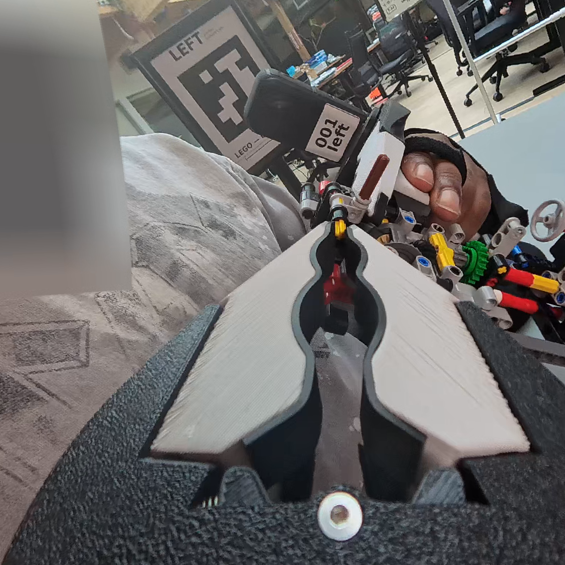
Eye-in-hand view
Quick one: depth of the spot at pixel x=475, y=402 in cm? Tell me briefly. Answer: Close to 6.8cm.
Quick one: depth of the spot at pixel x=433, y=373 in cm? Tell me briefly. Answer: Close to 7.4cm.
Quick one: depth of the spot at pixel x=519, y=383 in cm? Tell me briefly. Answer: Close to 6.9cm.
Quick one: depth of the spot at pixel x=240, y=23 in cm? Tell me briefly. Answer: Close to 78.6cm.
Quick one: depth of the spot at pixel x=401, y=268 in cm? Tell me briefly. Answer: Close to 10.5cm.
